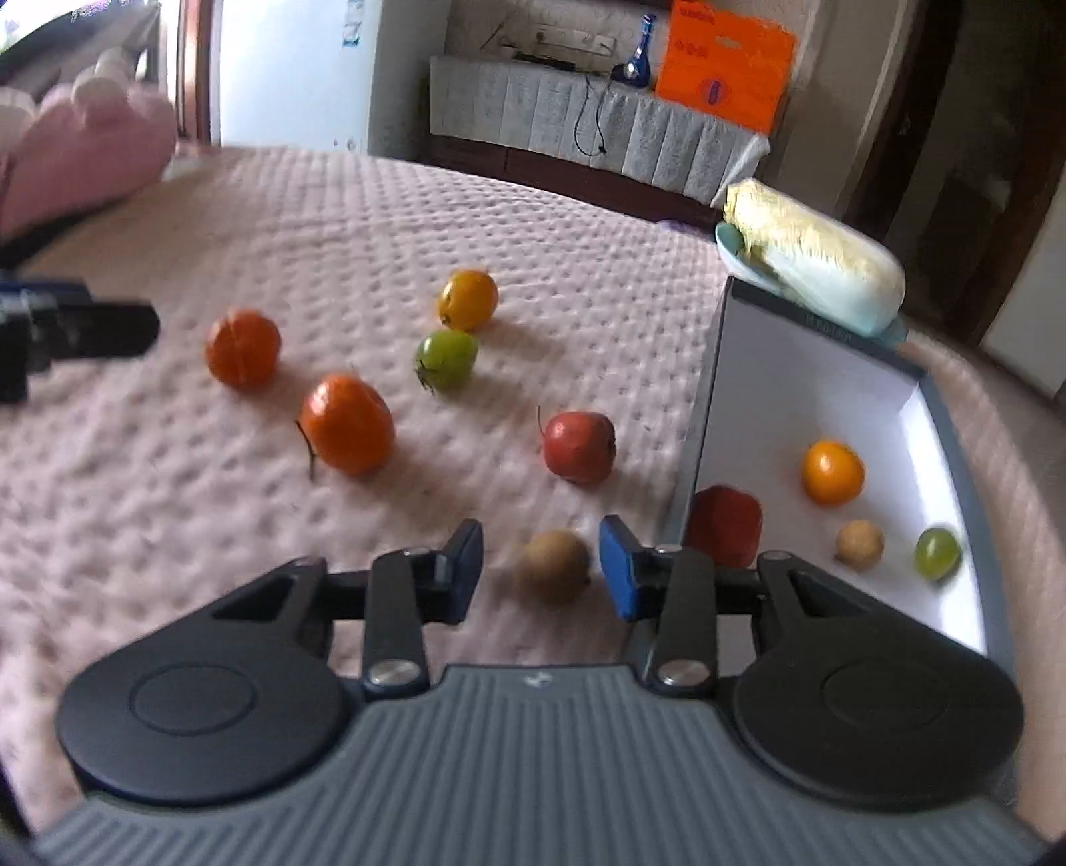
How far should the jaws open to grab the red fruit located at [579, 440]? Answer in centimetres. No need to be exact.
3 cm
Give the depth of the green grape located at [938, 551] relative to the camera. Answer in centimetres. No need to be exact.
18 cm
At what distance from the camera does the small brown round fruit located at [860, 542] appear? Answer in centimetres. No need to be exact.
18 cm
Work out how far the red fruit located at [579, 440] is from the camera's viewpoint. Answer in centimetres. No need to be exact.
19 cm
